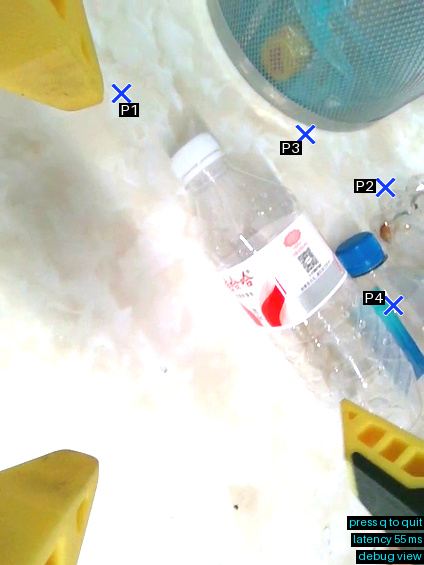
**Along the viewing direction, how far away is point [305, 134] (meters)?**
It's about 0.29 m away.

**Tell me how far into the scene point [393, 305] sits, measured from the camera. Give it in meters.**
Its depth is about 0.30 m.

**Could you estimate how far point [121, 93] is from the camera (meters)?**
Roughly 0.23 m.

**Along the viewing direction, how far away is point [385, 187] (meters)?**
That's 0.31 m.

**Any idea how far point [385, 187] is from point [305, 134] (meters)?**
Straight line: 0.09 m.

